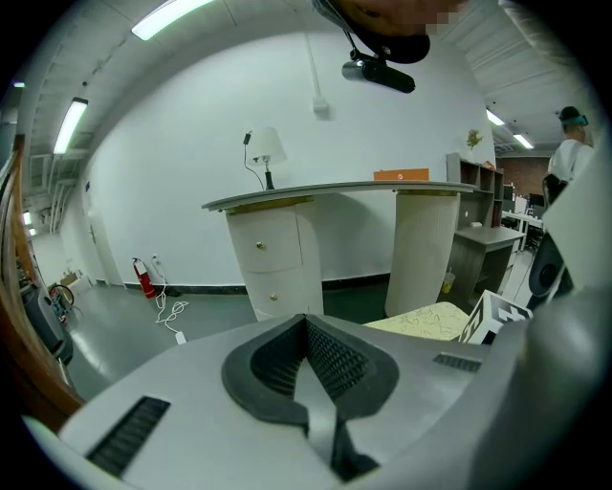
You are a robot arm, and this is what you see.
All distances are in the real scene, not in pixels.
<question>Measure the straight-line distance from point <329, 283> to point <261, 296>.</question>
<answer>67.3 centimetres</answer>
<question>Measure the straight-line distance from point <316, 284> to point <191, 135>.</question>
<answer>137.9 centimetres</answer>
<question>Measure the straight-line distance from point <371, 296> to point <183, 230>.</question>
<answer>161.0 centimetres</answer>
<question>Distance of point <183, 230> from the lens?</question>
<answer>101.1 centimetres</answer>
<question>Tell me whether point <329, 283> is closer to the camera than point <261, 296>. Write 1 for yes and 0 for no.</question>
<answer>0</answer>
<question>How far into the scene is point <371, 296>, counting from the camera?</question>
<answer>99.2 centimetres</answer>
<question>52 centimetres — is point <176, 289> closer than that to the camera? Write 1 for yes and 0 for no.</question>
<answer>0</answer>
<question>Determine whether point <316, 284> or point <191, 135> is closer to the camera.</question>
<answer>point <316, 284></answer>
